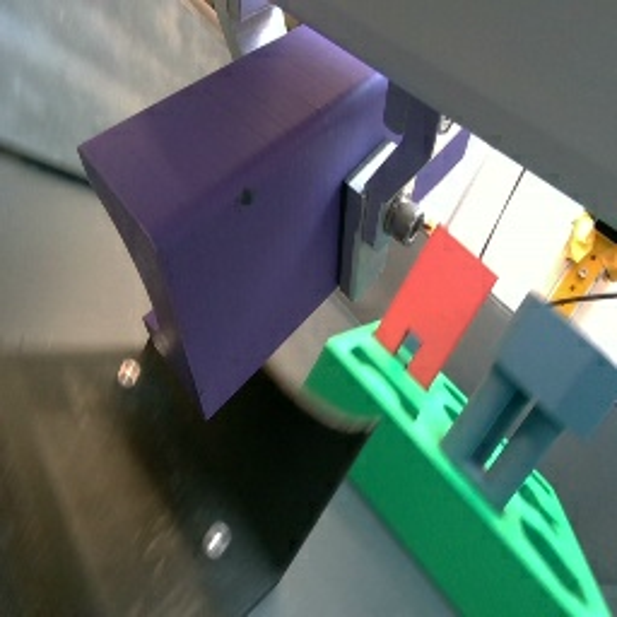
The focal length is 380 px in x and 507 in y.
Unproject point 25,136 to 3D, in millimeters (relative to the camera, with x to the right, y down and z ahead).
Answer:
(-206, -97, 278)

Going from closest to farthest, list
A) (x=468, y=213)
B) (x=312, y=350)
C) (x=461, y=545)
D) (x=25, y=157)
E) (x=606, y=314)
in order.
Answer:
(x=461, y=545), (x=25, y=157), (x=312, y=350), (x=606, y=314), (x=468, y=213)

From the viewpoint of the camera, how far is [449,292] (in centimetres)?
33.6

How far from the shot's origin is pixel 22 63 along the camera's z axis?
283 millimetres

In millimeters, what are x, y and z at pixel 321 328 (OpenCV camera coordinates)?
(25, 19, 460)

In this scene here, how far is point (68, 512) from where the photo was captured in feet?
0.419

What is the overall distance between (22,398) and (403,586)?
213 mm

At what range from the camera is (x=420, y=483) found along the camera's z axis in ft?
0.810

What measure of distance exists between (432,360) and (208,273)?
0.951ft

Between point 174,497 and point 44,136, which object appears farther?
point 44,136

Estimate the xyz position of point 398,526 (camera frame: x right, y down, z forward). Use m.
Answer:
(0.066, 0.111, 0.253)

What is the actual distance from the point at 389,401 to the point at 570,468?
349mm

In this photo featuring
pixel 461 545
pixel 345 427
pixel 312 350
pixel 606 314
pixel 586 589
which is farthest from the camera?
pixel 606 314

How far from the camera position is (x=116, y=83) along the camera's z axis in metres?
0.352

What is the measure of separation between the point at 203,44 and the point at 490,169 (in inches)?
18.62

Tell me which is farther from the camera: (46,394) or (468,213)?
(468,213)

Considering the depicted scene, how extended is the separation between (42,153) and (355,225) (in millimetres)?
281

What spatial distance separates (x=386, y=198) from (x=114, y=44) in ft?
1.167

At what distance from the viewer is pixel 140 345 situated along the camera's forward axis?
224mm

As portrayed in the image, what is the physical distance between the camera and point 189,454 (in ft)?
0.587

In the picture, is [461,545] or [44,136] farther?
[44,136]

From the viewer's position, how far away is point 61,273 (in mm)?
222

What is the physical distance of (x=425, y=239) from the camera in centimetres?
57.7
